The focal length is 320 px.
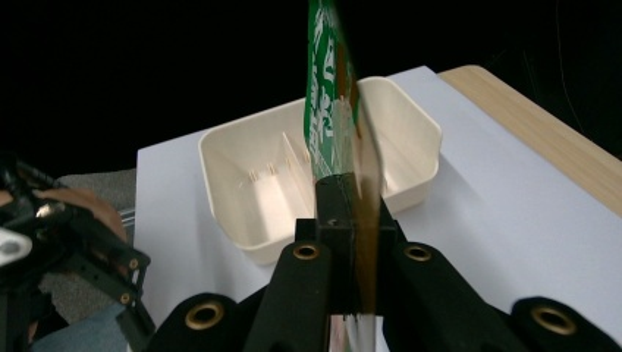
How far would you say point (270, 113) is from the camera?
367mm

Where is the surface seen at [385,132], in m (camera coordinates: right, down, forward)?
(0.098, -0.057, 0.420)

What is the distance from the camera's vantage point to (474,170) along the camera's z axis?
0.392 metres

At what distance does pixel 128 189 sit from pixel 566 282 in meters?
1.508

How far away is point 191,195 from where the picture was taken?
42.2cm

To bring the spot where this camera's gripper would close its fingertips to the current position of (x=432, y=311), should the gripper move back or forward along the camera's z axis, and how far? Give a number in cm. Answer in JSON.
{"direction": "back", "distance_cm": 5.8}

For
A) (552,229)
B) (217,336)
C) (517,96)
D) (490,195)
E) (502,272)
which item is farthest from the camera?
(517,96)

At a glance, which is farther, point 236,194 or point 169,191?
point 169,191

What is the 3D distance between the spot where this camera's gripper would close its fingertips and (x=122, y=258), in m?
0.181

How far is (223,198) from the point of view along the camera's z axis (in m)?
0.341

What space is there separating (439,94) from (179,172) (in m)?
0.414

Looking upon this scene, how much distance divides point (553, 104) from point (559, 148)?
1.056 meters

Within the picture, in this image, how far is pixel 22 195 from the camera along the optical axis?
0.197 m

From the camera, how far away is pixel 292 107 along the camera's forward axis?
37.2 centimetres

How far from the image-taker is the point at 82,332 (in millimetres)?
425

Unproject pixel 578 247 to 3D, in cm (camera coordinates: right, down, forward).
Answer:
(26.4, 7.0, 31.1)

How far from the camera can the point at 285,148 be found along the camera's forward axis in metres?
0.405

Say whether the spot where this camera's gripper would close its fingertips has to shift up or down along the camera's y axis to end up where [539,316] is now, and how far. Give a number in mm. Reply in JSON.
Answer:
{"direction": "down", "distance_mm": 18}

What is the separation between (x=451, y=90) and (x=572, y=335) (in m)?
0.519

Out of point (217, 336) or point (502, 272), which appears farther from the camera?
point (502, 272)

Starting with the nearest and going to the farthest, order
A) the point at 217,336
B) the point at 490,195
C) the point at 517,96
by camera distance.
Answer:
the point at 217,336, the point at 490,195, the point at 517,96

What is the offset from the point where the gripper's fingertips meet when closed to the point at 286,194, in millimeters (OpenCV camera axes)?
(-38, 17, 287)

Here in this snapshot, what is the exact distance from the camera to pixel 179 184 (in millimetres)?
439

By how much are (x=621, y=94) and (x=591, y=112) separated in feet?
0.350

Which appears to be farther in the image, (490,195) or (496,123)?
(496,123)

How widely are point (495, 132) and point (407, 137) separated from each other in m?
0.148

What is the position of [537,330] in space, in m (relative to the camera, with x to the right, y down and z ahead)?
(0.038, 0.026, 0.052)
